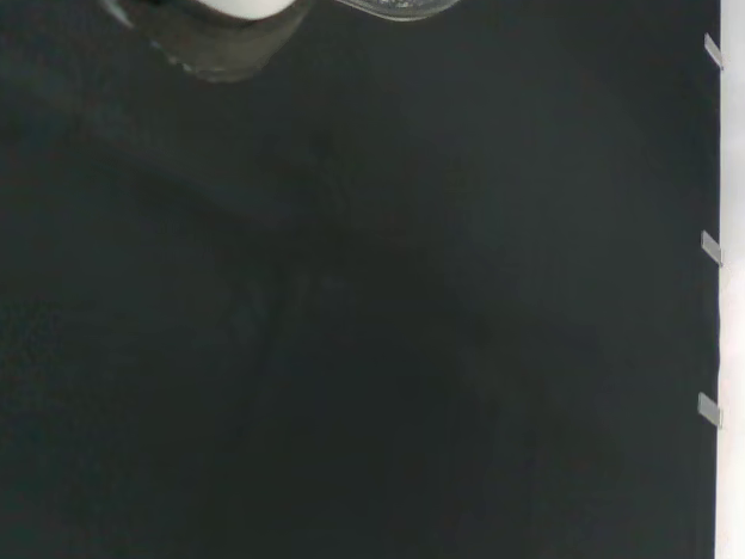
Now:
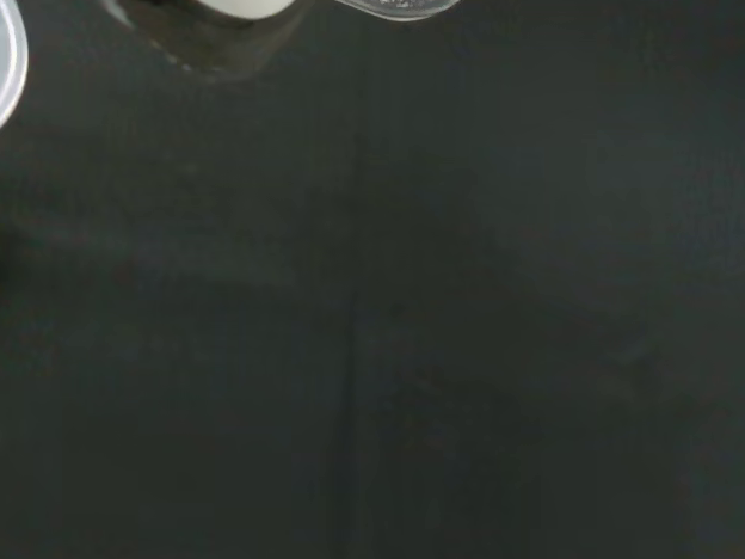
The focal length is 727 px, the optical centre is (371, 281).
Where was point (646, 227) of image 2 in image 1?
[569, 237]
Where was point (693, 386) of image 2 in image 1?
[569, 394]
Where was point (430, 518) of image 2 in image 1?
[320, 465]
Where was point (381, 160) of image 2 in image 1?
[359, 92]
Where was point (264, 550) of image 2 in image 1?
[153, 461]
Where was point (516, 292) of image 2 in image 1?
[448, 264]
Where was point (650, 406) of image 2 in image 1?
[531, 403]
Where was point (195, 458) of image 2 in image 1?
[103, 349]
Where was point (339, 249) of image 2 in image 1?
[298, 171]
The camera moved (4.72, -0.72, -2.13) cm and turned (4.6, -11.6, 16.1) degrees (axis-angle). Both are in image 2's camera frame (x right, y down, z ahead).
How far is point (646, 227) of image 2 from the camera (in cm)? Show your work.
Same point in image 1: (569, 237)
Lens distortion: small
Corrected for the turn = (569, 237) rotated by (-4.6, 11.6, -16.1) degrees = (722, 215)
Parallax in x = 722 − 646 = 76 px
Pixels from centre = 722 − 371 = 351 px
Depth = (focal length × move right − pixels from centre × move ahead) ÷ parallax = (727 × 4.72 − 351 × (-2.13)) ÷ 76 = (3431.44 − (-747.63)) ÷ 76 = 4179.07 ÷ 76 = 55.0 cm
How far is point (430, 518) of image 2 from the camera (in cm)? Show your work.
Same point in image 1: (320, 465)
Lens distortion: small
Corrected for the turn = (320, 465) rotated by (-4.6, 11.6, -16.1) degrees = (530, 517)
Parallax in x = 530 − 430 = 100 px
Pixels from centre = 530 − 371 = 159 px
Depth = (focal length × move right − pixels from centre × move ahead) ÷ parallax = (727 × 4.72 − 159 × (-2.13)) ÷ 100 = (3431.44 − (-338.67)) ÷ 100 = 3770.11 ÷ 100 = 37.7 cm
